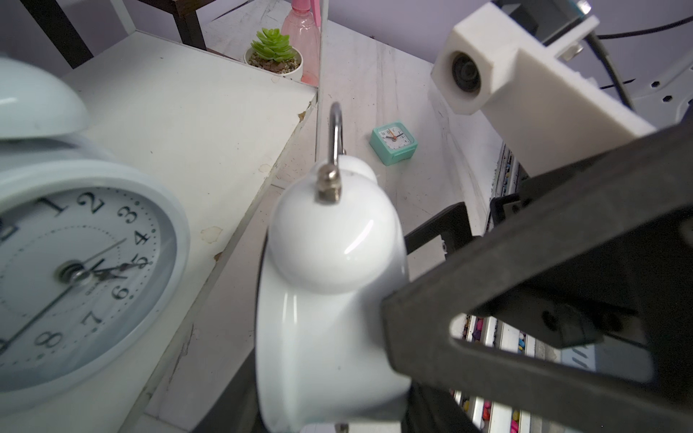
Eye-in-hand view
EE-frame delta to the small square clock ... Right by 9 centimeters, then up by 0 centimeters, then forward by 36 centimeters.
